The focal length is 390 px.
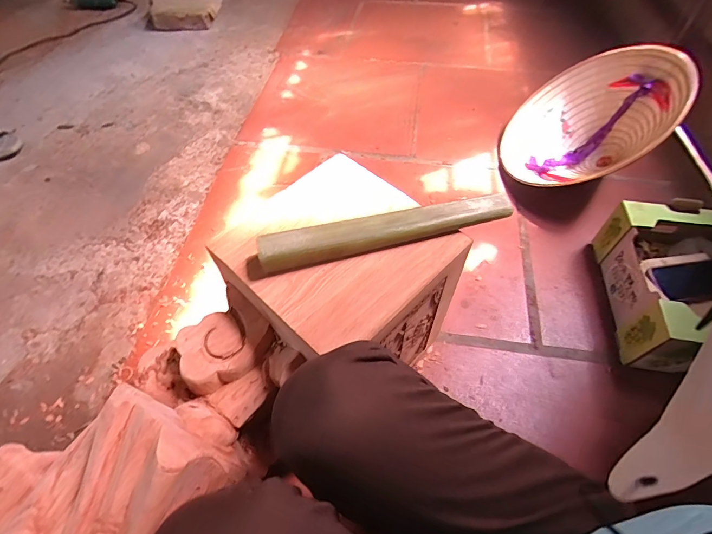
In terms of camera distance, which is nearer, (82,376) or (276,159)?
(82,376)

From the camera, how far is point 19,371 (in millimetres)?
743

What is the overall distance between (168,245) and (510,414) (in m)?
0.823

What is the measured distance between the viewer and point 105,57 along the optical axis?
1.561m

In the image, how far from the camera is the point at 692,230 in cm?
88.1

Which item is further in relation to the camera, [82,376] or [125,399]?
[82,376]

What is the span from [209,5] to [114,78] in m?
0.580

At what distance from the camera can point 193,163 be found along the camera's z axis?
1.129 m

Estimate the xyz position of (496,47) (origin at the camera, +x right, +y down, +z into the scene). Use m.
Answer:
(0.617, -0.968, 1.718)

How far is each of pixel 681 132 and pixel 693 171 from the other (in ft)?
0.430

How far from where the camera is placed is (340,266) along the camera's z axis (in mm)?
487

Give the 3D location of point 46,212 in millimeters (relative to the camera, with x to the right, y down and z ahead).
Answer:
(-787, -139, 994)

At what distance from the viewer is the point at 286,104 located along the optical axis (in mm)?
1330

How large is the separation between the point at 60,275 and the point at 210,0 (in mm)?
1465

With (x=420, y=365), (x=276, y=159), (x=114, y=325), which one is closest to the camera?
(x=420, y=365)

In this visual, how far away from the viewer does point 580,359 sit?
2.517 feet

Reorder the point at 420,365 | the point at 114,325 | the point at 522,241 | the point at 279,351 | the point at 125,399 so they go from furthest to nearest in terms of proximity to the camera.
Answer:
the point at 522,241
the point at 114,325
the point at 420,365
the point at 279,351
the point at 125,399

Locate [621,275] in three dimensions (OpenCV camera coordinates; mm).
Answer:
(553, 17, 812)

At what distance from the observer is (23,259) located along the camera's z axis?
904 millimetres

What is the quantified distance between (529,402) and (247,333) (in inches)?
20.44

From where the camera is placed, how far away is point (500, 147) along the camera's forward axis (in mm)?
1153

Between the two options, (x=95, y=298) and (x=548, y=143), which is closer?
(x=95, y=298)

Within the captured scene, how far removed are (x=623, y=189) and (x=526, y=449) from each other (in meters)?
1.093
